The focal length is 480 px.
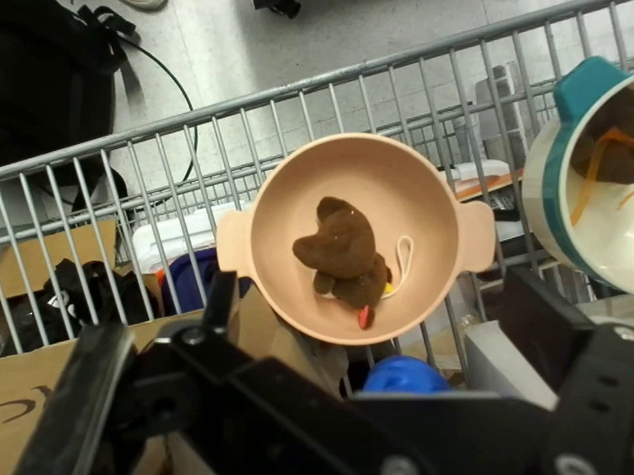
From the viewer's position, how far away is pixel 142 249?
729 millimetres

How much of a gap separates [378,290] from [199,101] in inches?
32.66

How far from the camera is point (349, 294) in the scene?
0.928 ft

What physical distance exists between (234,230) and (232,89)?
0.802 metres

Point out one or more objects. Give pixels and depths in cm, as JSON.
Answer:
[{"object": "orange ribbon", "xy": [617, 132], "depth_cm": 28.7}, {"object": "peach bowl", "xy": [293, 171], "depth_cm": 28.0}]

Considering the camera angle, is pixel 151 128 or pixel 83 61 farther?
pixel 83 61

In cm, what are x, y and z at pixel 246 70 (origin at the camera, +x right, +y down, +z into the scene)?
(-14.6, -34.5, 99.4)

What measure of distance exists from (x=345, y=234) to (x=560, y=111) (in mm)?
131

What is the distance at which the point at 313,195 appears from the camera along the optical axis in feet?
0.978

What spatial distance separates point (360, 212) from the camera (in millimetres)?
285

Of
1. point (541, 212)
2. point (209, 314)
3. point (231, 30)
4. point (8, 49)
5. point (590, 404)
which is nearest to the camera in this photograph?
point (590, 404)

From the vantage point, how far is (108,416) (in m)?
0.088

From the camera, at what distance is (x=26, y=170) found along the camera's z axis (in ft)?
1.040

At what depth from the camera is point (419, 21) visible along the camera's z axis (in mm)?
980

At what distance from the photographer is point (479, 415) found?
9.3 centimetres

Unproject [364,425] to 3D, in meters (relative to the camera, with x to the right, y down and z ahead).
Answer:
(0.007, 0.030, 0.077)

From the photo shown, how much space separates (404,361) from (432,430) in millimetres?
220

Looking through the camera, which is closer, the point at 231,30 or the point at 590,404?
the point at 590,404
